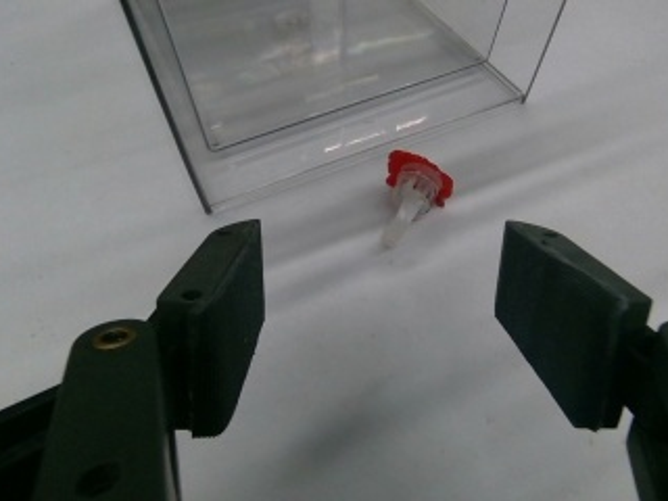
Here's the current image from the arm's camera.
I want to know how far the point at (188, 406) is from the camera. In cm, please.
7.6 centimetres

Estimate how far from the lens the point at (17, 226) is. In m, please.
0.175 metres

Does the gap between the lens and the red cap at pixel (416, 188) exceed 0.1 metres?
yes

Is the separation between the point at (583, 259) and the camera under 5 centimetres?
no

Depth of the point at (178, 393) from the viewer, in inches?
3.0 inches

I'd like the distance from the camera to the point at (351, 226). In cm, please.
17.0 centimetres

